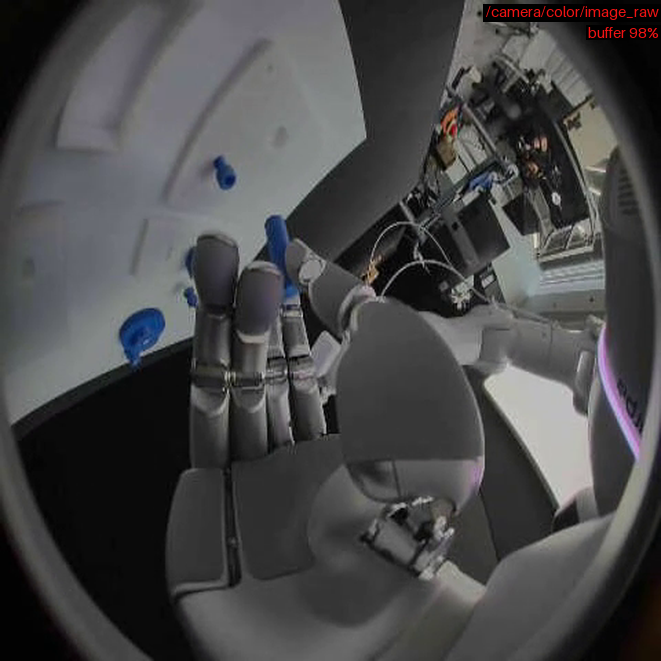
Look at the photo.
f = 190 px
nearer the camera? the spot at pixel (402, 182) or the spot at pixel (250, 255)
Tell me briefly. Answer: The spot at pixel (250, 255) is nearer the lens.
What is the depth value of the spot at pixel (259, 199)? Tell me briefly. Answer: About 0.166m from the camera.
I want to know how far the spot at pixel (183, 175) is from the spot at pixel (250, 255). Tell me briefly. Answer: Around 0.160m, point to point.
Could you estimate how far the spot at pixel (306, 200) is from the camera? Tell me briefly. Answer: Its depth is about 0.232m.
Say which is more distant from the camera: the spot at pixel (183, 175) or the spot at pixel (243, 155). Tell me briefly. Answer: My answer is the spot at pixel (243, 155).
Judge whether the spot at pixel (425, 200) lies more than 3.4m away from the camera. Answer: No.
